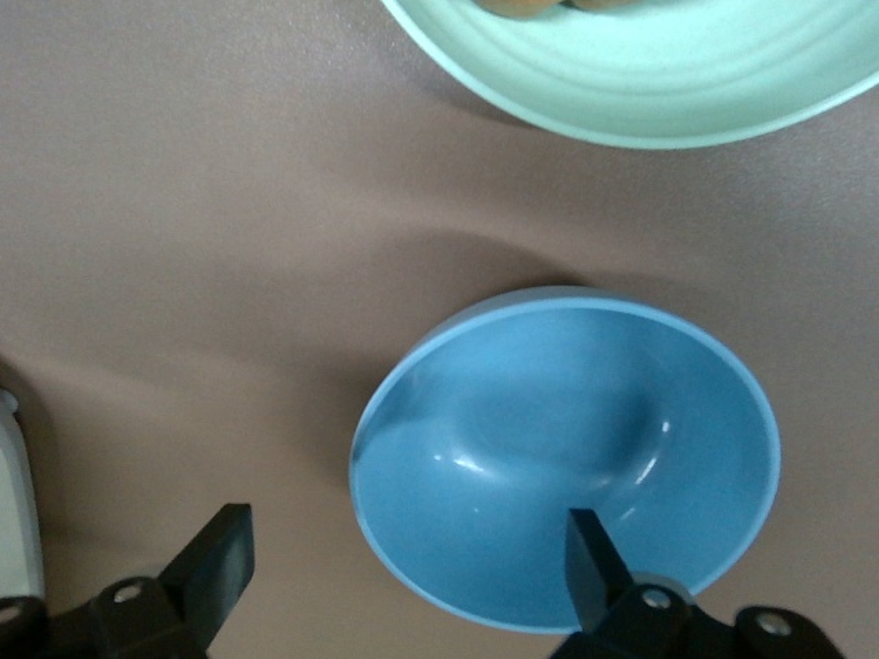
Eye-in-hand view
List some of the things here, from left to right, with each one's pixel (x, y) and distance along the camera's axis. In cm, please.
blue bowl: [522, 409]; 21.7 cm
mint green plate: [644, 73]; 16.1 cm

